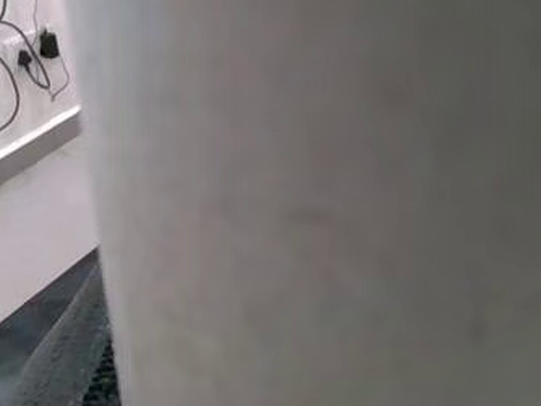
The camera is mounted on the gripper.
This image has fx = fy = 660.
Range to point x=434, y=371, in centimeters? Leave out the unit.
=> 5.5
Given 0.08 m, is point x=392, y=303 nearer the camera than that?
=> yes
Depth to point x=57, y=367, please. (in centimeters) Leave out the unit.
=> 7.1
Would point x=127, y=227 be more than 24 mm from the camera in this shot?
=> yes
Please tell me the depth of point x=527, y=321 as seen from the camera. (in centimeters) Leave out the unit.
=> 5.2
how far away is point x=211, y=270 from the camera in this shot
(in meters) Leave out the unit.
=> 0.054
